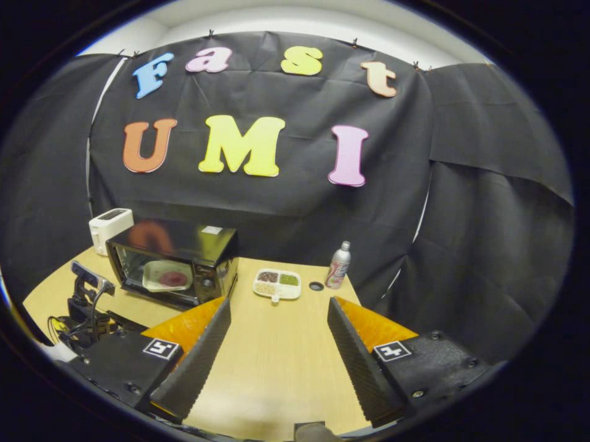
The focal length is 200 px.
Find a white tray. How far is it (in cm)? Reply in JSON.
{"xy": [287, 292], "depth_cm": 61.4}
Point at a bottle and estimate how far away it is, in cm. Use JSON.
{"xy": [342, 256], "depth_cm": 64.6}
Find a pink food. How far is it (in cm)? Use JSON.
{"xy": [172, 280], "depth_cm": 48.5}
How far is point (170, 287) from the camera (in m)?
0.450
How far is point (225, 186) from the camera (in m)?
0.782
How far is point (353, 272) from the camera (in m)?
0.884
